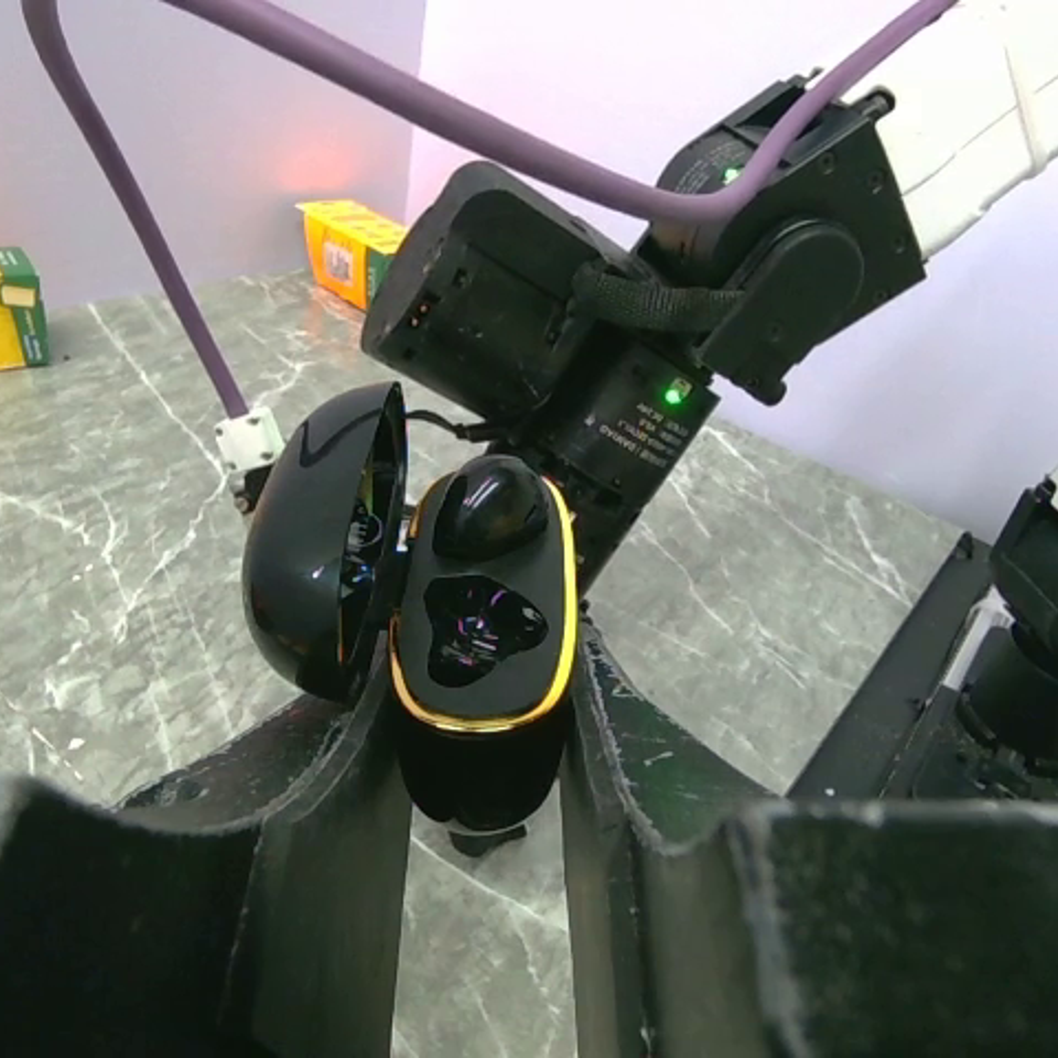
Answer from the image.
The black earbud @ column 492, row 516 appears at a camera distance of 12 centimetres.
